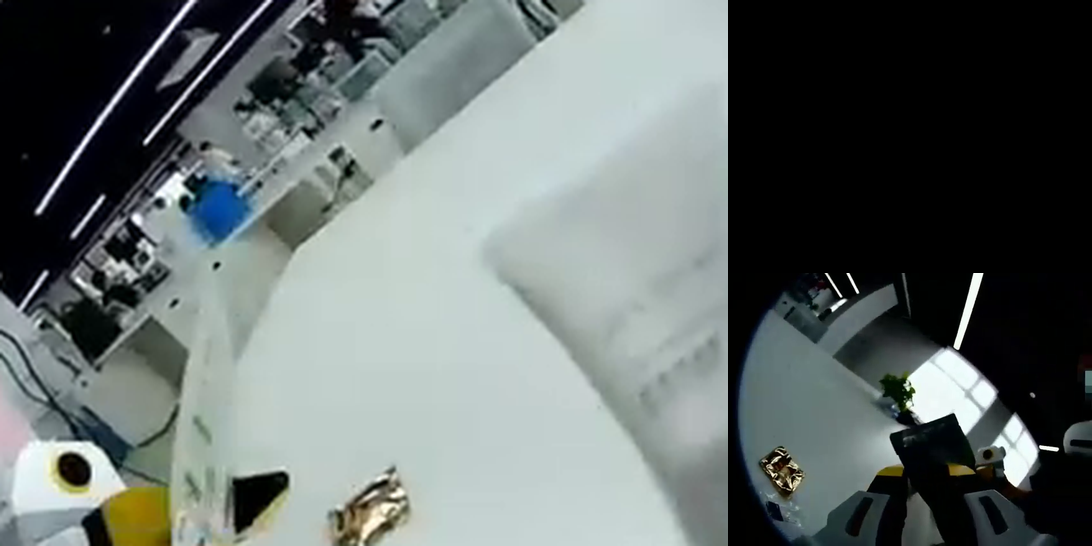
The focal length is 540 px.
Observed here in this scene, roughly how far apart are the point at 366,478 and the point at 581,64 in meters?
0.669

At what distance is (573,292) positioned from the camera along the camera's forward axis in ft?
1.281

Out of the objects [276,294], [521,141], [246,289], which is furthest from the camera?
[246,289]

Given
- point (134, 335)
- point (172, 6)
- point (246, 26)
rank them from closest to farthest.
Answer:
point (134, 335)
point (172, 6)
point (246, 26)

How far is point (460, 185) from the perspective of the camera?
0.756 meters

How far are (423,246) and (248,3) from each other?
16.648 ft

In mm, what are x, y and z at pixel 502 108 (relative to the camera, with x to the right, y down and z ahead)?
(251, -276, 875)

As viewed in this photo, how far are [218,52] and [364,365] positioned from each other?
17.364ft

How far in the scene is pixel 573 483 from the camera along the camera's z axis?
0.258m

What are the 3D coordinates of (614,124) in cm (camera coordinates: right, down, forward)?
(28.5, -16.1, 52.7)

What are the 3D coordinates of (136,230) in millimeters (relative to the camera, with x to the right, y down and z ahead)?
(-2280, -456, 5084)

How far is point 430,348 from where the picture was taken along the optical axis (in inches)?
19.14

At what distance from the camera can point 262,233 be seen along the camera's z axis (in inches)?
116.67

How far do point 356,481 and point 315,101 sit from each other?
466.2cm

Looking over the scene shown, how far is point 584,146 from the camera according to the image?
546 millimetres

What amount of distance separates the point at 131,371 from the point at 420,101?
308.4 centimetres

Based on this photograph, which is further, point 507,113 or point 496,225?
point 507,113

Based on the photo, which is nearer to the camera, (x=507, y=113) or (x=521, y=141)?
(x=521, y=141)

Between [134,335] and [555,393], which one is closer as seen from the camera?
[555,393]

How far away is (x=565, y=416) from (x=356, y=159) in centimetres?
224.6

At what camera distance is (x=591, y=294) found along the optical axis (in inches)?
14.58

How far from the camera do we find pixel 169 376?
3642 millimetres

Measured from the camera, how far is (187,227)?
2958 millimetres
